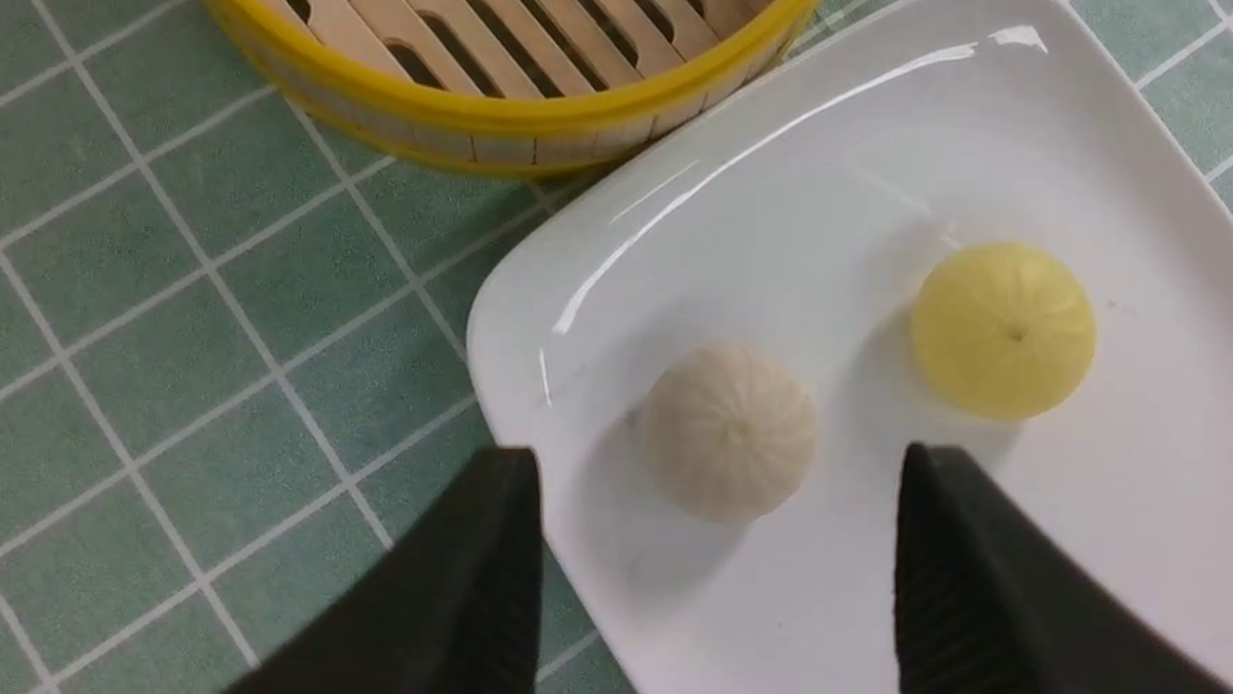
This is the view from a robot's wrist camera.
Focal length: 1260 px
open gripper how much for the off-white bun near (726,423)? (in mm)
Around 50 millimetres

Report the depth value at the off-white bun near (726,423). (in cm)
Around 35.6 centimetres

